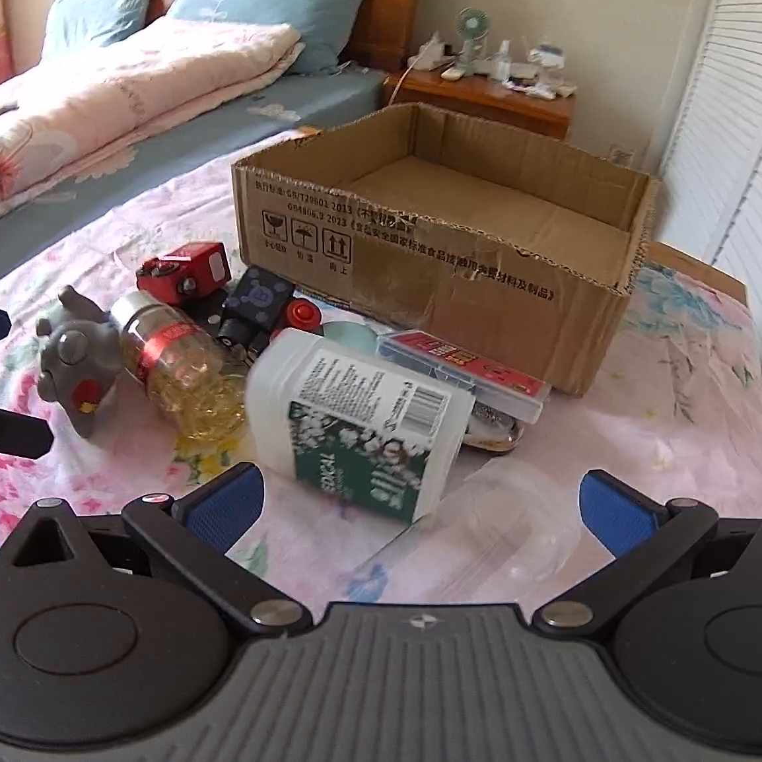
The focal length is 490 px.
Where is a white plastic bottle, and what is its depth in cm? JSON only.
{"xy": [361, 419], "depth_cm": 17.3}
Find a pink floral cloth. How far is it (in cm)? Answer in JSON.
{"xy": [671, 432], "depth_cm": 26.1}
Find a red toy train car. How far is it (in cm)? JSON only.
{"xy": [186, 271], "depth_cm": 27.7}
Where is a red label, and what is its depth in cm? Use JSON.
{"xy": [495, 370], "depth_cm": 25.7}
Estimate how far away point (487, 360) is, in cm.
27.3
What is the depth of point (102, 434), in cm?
21.5
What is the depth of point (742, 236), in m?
0.63
